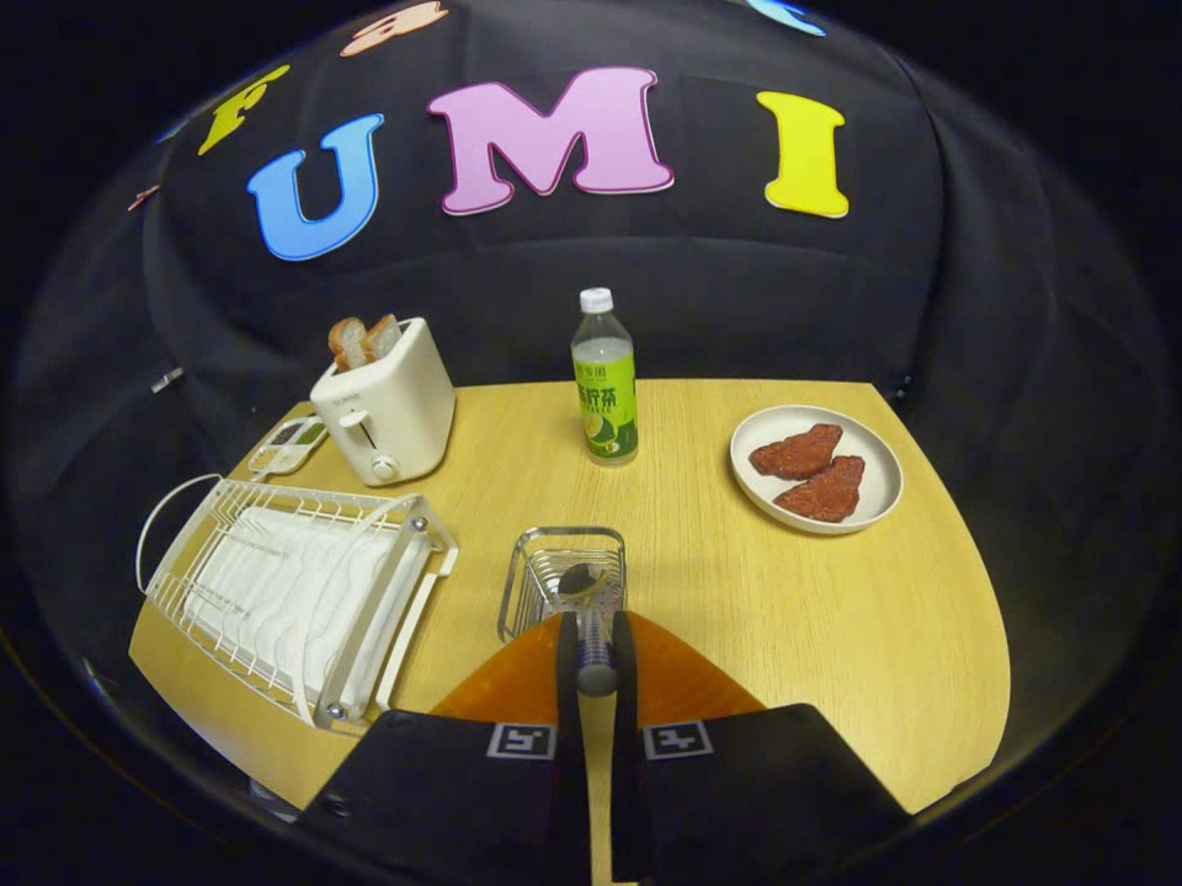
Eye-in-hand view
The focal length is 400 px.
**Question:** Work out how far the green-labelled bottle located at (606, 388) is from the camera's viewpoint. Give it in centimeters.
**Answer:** Estimated at 37.6cm.

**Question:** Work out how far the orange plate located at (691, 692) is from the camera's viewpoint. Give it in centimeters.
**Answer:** Estimated at 8.4cm.

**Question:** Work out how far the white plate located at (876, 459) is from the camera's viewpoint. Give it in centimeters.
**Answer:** Estimated at 38.3cm.

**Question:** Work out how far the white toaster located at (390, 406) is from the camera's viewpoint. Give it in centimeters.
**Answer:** Estimated at 39.1cm.

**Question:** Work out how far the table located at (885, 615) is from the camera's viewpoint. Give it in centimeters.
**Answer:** Estimated at 25.4cm.

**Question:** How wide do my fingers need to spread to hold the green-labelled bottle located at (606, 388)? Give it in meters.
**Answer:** Maybe 0.057m.

